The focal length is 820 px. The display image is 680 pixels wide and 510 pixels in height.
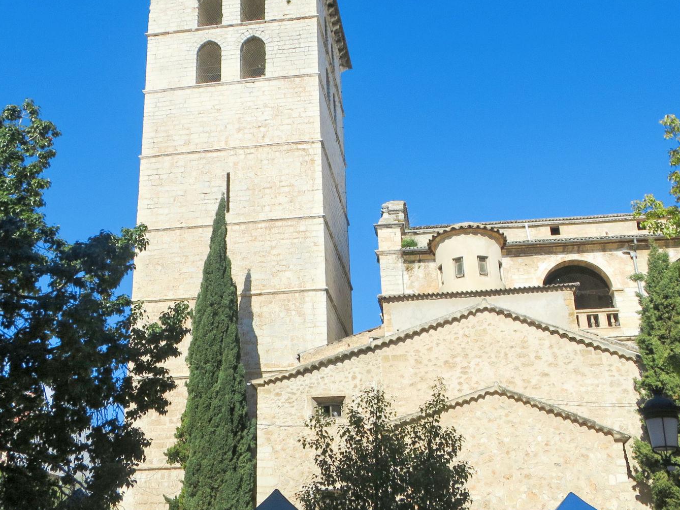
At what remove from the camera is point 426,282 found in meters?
26.3

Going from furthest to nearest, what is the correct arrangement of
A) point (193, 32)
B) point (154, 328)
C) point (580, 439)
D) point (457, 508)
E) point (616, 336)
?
point (193, 32)
point (616, 336)
point (580, 439)
point (154, 328)
point (457, 508)

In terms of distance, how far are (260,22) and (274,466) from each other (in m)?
16.7

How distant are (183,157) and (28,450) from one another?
1799 centimetres

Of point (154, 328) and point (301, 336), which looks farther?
point (301, 336)

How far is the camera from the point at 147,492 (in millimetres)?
22378

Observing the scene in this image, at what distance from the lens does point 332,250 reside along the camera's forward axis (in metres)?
27.6

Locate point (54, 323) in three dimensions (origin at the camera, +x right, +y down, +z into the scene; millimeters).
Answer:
(-3593, 857, 10379)

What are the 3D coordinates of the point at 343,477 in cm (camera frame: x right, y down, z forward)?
(5, 267, 986)

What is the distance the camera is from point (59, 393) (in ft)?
34.1

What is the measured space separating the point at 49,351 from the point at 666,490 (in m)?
13.4

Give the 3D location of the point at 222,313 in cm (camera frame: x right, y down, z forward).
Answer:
(-317, 156, 2208)

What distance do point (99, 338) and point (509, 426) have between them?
10.7 meters

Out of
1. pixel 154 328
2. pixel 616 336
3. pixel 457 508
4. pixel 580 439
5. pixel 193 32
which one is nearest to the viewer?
pixel 457 508

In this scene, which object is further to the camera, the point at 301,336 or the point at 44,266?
the point at 301,336

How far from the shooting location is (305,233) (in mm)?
25624

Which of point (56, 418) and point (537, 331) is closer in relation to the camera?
point (56, 418)

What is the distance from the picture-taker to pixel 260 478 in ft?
64.2

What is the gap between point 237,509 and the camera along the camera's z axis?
19.4m

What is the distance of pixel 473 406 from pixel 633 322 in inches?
339

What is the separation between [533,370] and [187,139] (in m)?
14.2

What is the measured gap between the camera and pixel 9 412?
32.6 feet

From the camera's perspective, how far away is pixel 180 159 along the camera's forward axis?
2735 centimetres
